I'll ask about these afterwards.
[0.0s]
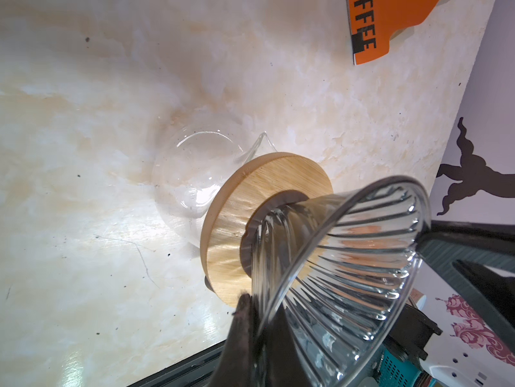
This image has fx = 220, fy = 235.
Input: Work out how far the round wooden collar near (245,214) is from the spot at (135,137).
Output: 131 millimeters.
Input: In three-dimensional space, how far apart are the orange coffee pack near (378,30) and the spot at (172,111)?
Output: 251 millimeters.
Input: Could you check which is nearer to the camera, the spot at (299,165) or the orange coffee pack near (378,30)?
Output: The spot at (299,165).
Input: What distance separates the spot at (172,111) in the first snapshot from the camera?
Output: 193 millimeters.
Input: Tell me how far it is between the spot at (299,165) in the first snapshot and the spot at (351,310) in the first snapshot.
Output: 87 millimeters.
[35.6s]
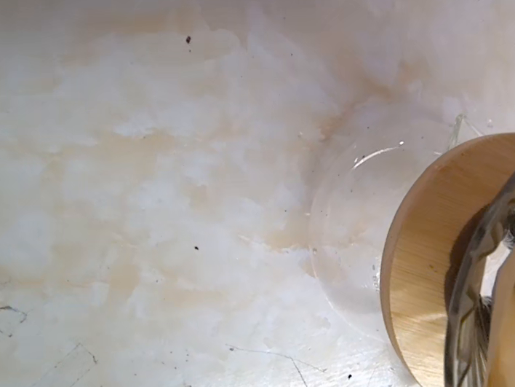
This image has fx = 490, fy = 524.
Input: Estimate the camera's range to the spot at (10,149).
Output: 266 millimeters.
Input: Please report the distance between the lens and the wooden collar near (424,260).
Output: 154 millimeters.
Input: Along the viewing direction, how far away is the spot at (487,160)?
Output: 154 millimeters.
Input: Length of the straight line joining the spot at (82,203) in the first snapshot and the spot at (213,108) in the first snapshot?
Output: 138 millimeters.
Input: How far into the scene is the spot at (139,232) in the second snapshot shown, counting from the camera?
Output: 271 millimeters.
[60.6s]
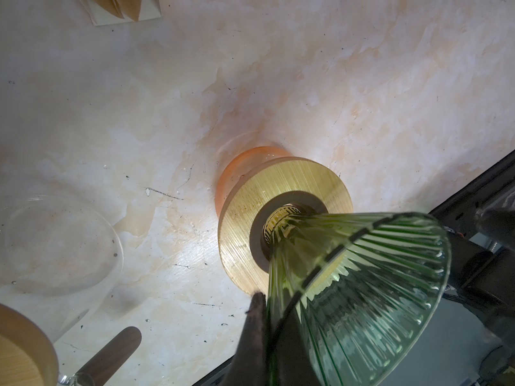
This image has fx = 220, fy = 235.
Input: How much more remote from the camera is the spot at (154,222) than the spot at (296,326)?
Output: 154 millimeters.
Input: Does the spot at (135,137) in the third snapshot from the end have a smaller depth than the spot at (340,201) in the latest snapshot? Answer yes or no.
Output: No.
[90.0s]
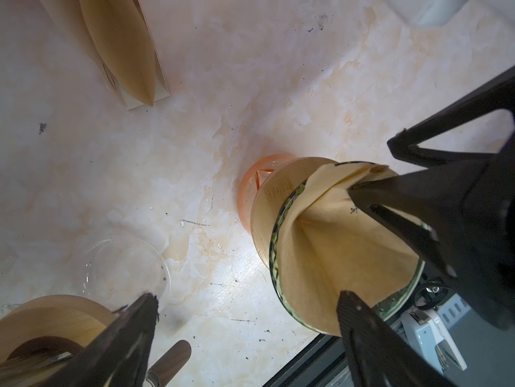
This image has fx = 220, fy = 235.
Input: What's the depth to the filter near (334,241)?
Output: 174 millimeters.
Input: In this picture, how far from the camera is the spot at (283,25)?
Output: 242 millimeters.
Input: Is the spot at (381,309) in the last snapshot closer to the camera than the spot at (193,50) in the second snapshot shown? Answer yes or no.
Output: Yes.
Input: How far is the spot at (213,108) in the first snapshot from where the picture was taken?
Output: 211 millimeters.
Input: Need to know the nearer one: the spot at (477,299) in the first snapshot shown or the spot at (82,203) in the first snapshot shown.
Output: The spot at (477,299) in the first snapshot shown.
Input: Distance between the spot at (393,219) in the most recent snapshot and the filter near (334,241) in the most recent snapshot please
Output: 54 millimeters.
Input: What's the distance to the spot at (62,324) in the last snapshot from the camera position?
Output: 139 millimeters.
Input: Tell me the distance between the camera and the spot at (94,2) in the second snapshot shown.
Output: 264 millimeters.
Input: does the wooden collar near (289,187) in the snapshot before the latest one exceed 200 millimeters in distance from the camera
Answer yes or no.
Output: No.
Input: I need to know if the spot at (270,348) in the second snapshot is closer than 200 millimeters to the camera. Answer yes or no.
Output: No.
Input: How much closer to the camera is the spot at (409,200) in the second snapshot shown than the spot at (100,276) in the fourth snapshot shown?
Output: 96 millimeters.
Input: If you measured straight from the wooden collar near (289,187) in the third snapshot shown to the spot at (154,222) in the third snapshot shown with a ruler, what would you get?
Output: 156 millimeters.
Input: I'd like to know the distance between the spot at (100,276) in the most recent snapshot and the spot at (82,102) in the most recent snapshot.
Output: 191 millimeters.
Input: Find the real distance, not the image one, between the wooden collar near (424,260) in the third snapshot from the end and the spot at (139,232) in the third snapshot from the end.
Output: 159 millimeters.
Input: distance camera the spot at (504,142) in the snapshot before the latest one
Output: 310 millimeters.
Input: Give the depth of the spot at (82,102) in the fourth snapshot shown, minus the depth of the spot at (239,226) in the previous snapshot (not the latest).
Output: 84 millimeters.
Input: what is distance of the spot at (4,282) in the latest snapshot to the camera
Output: 239 millimeters.
